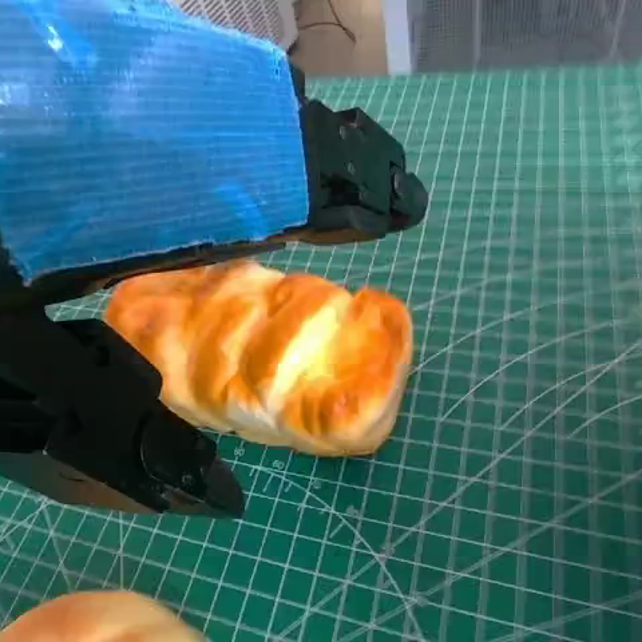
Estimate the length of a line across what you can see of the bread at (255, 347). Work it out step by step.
Real span ~ 5.6 cm
Edges: (236, 433), (274, 270)
Span in the image = sqrt((274 - 236)**2 + (433 - 270)**2) = 167 px
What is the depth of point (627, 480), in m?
0.154
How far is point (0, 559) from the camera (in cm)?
18.2
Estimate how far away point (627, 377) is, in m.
0.174
